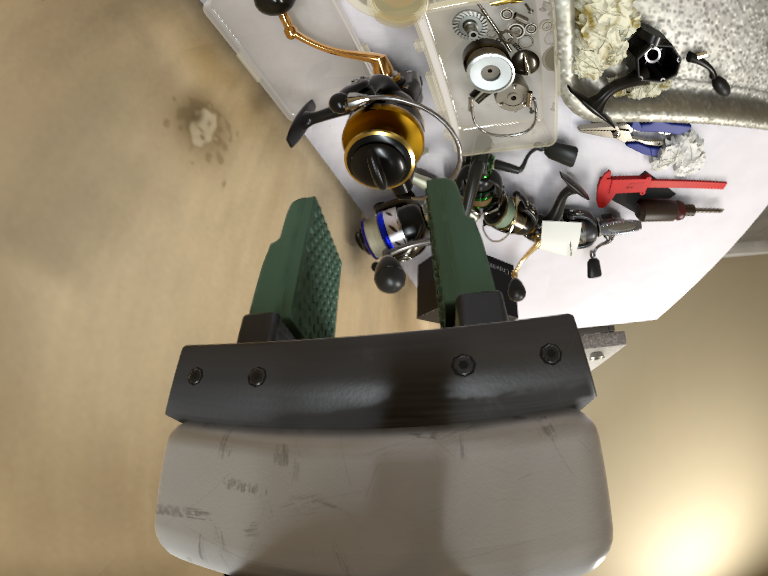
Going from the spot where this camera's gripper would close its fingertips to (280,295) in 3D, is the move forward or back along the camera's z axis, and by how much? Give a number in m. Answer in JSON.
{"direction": "back", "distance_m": 0.040}

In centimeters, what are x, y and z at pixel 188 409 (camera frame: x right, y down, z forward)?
(-4.5, 2.8, 6.5)

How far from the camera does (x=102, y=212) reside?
0.364 ft

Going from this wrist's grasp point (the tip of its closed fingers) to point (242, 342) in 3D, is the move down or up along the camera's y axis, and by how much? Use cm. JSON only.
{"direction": "down", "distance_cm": 3.8}

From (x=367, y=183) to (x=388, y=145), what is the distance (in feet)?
0.079

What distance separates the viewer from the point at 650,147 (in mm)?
225

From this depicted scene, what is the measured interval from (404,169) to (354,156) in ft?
0.081

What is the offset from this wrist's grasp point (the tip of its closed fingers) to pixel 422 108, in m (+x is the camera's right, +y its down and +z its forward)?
(0.018, -0.052, 0.000)

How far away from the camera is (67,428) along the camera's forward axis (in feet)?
0.277

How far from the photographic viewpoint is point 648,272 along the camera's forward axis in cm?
46.3

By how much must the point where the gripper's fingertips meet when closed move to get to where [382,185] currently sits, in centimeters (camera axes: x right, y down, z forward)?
(0.1, -2.5, 2.8)

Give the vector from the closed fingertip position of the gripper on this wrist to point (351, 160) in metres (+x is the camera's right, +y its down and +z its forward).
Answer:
(-0.014, -0.037, 0.025)

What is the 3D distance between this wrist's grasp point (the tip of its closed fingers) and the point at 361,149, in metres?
0.045

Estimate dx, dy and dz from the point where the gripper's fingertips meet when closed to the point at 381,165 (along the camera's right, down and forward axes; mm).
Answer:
(1, -33, 23)

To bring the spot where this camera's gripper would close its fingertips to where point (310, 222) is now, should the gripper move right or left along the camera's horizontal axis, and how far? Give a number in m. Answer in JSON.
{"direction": "left", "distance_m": 0.022}

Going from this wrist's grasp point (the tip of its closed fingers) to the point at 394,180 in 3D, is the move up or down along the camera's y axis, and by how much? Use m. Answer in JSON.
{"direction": "up", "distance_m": 0.029}

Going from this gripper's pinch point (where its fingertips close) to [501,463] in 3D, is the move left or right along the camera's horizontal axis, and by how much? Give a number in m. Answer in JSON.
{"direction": "right", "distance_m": 0.022}

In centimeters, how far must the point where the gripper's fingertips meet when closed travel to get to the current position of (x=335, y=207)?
21.1

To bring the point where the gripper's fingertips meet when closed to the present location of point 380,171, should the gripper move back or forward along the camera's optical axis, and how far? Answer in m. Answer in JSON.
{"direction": "forward", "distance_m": 0.022}

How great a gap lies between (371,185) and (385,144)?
0.024 metres
